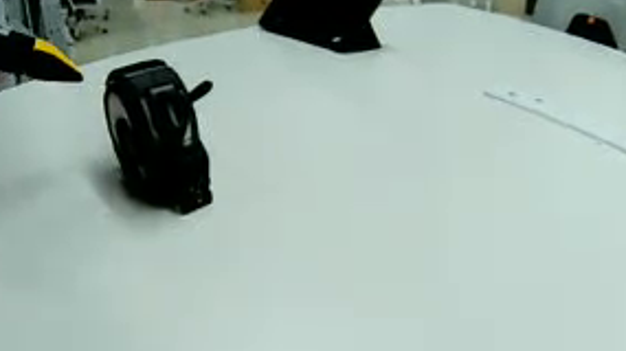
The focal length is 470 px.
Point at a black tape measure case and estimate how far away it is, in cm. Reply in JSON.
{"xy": [152, 121], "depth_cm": 28.3}
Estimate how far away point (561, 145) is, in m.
0.368
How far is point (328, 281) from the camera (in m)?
0.237
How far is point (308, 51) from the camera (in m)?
0.612
